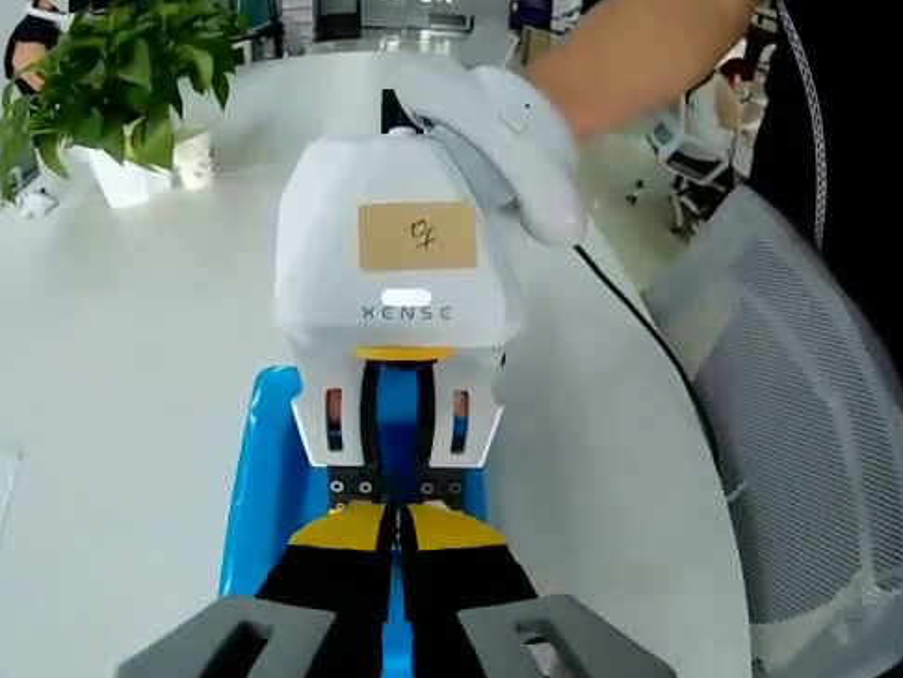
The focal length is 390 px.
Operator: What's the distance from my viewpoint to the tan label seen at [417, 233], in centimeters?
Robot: 8.3 centimeters
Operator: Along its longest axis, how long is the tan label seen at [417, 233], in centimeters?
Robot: 2.6 centimeters
